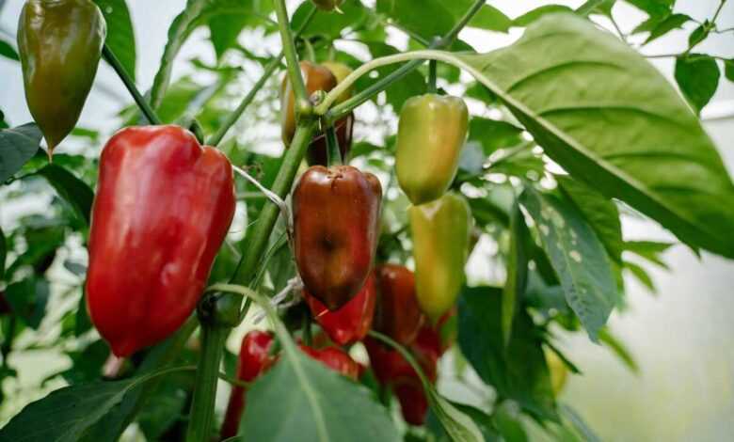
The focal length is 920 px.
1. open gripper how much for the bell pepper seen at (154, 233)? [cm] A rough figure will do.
6 cm
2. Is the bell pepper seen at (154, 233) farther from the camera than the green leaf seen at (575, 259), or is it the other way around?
The green leaf
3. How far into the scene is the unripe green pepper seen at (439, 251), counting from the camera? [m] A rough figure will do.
0.59 m
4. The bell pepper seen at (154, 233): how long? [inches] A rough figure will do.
4 in
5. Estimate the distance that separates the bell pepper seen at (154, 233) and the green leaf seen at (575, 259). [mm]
248 mm
